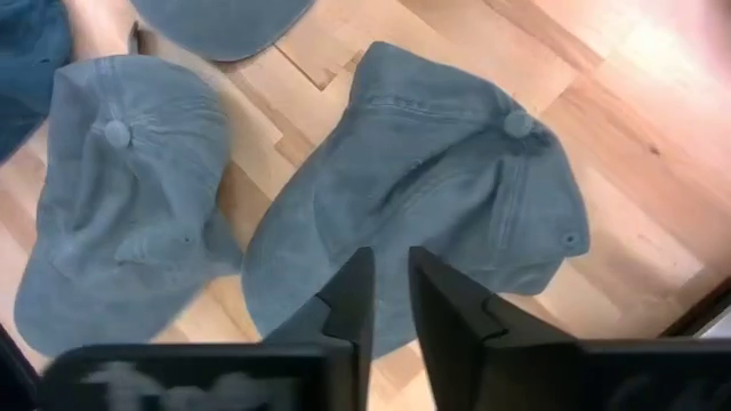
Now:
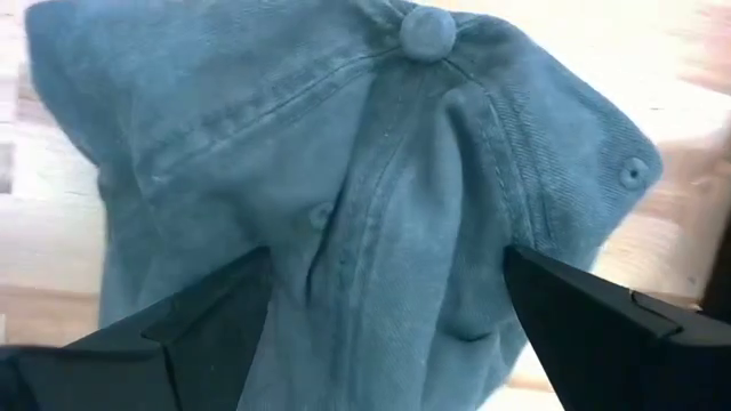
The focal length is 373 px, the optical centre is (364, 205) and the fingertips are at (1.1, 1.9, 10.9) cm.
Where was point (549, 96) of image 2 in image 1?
[547, 178]
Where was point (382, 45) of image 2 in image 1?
[496, 118]
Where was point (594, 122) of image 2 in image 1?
[565, 202]
